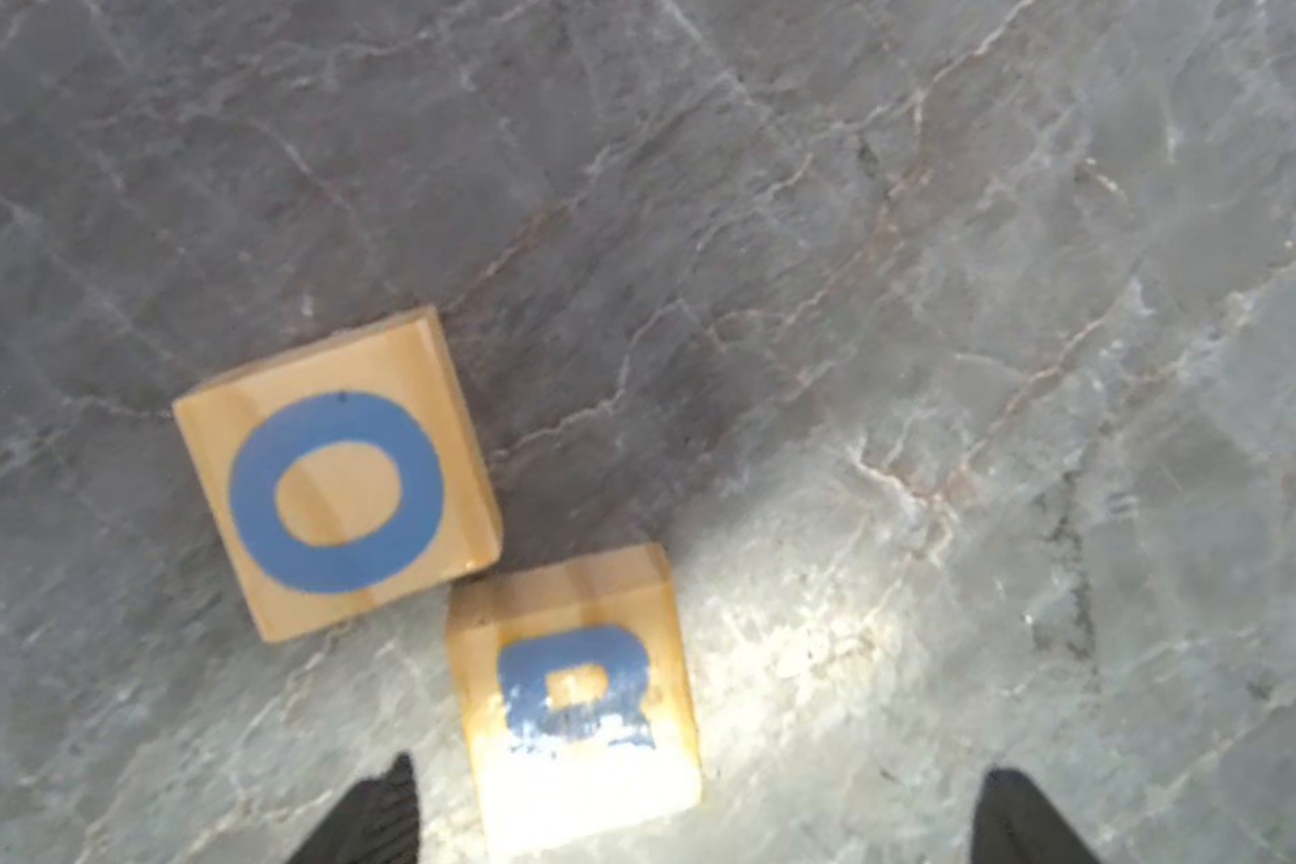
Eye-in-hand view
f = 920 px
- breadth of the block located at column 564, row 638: 2.9cm
